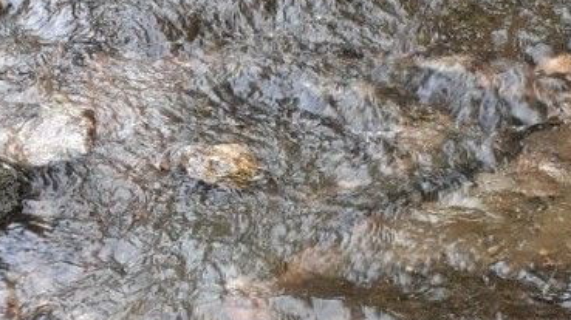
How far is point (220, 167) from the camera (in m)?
3.88
